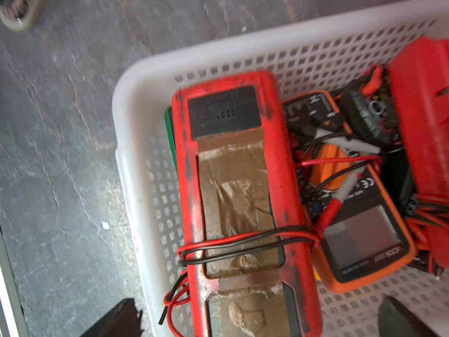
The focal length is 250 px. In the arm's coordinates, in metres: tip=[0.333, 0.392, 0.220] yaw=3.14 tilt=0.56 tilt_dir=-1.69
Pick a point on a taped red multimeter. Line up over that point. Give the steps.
Taped red multimeter: pixel (242, 205)
Going straight down, the gripper lands at: (249, 267)
Offset right in the picture ≈ -0.005 m
Offset up in the picture ≈ 0.037 m
Picture right, in the arm's axes = (cos(yaw), sin(yaw)) = (cos(3.14), sin(3.14)) = (-1.000, 0.002)
Picture up, in the arm's axes = (-sin(yaw), cos(yaw)) = (-0.002, -1.000)
Move = offset right × picture right + offset up × picture up = -0.005 × (-1.000, 0.002) + 0.037 × (-0.002, -1.000) = (0.005, -0.037) m
Goal = tip + move = (0.333, 0.392) + (0.005, -0.037) = (0.338, 0.355) m
Distance to move = √(0.005² + (-0.037)²) = 0.037 m
Lined up before the move (within 0.02 m)? 0.037 ≥ 0.02, so no
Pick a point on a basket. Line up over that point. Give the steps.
Basket: pixel (327, 32)
Going straight down, the gripper lands at: (249, 267)
Offset right in the picture ≈ 0.066 m
Offset up in the picture ≈ 0.171 m
Picture right, in the arm's axes = (cos(yaw), sin(yaw)) = (cos(3.14), sin(3.14)) = (-1.000, 0.002)
Picture up, in the arm's axes = (-sin(yaw), cos(yaw)) = (-0.002, -1.000)
Move = offset right × picture right + offset up × picture up = 0.066 × (-1.000, 0.002) + 0.171 × (-0.002, -1.000) = (-0.066, -0.171) m
Goal = tip + move = (0.333, 0.392) + (-0.066, -0.171) = (0.267, 0.221) m
Distance to move = √((-0.066)² + (-0.171)²) = 0.183 m
Lined up before the move (within 0.02 m)? 0.183 ≥ 0.02, so no
